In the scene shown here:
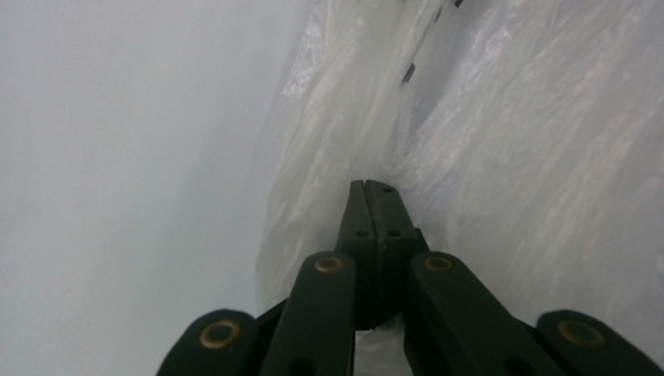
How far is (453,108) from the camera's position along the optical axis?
0.116 metres

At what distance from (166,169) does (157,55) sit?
51 mm

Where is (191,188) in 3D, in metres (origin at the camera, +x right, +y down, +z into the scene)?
(-0.057, 0.000, 0.138)

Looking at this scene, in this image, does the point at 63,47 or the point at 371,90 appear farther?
the point at 63,47

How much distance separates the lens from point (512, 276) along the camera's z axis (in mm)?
120

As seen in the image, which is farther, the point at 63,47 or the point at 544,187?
the point at 63,47

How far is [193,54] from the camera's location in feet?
0.467

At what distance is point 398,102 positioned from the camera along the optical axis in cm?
11.7

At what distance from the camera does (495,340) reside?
0.052 metres

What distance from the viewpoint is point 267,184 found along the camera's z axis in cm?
12.2

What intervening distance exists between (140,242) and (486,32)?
15.3 cm

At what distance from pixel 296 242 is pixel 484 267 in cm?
6.8

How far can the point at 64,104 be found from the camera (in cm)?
16.0

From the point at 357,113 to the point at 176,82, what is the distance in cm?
8.2

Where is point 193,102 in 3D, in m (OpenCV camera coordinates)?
(-0.058, -0.036, 0.140)

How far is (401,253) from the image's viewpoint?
0.079 metres

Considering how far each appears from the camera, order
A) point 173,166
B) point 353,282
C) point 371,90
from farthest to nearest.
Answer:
point 173,166, point 371,90, point 353,282

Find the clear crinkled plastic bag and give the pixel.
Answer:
(501, 157)
